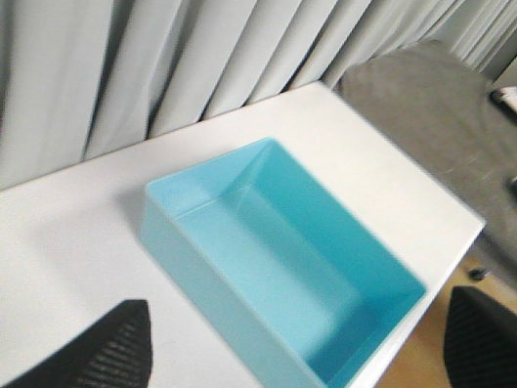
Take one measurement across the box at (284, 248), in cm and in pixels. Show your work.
True size ≈ 24.3 cm
Opposite edges: (210, 323), (334, 199)
Size in the image = √((334 − 210)² + (323 − 199)²) = 175 px
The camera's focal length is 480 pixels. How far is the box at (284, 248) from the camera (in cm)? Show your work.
Depth = focal length × true size / size in the image = 480 × 24.3 / 175 = 66.7 cm
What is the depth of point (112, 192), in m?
0.64
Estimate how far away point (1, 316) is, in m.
0.49
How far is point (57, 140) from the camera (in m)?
0.57
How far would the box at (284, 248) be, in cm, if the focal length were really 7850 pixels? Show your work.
Depth = focal length × true size / size in the image = 7850 × 24.3 / 175 = 1090.0 cm
